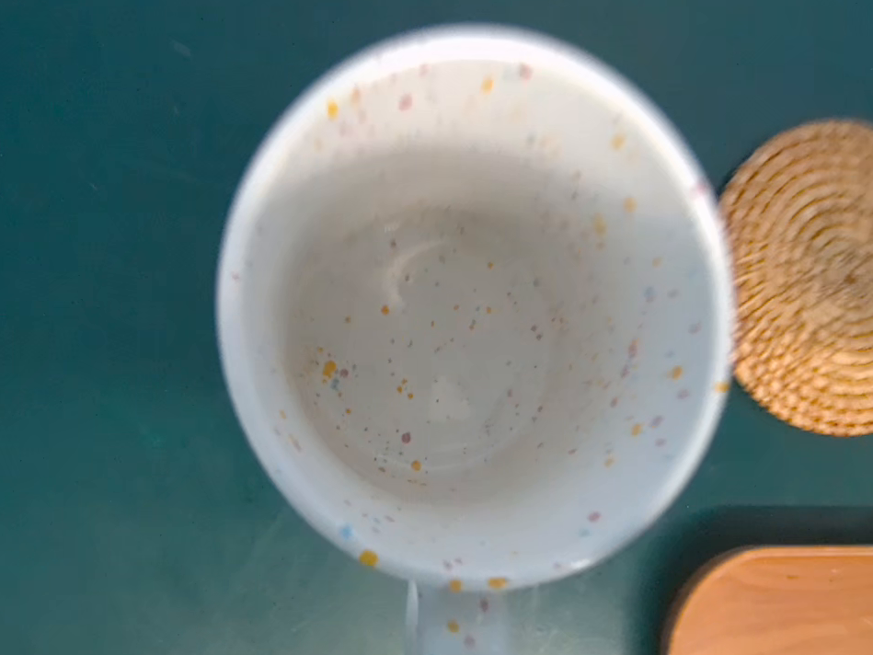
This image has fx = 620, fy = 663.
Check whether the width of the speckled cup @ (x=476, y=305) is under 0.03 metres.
No

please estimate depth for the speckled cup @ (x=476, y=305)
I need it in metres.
Approximately 0.195 metres

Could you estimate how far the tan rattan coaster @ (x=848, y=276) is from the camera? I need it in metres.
Approximately 0.218 metres

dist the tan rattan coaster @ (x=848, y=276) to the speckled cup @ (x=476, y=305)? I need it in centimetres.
Approximately 13.5 centimetres

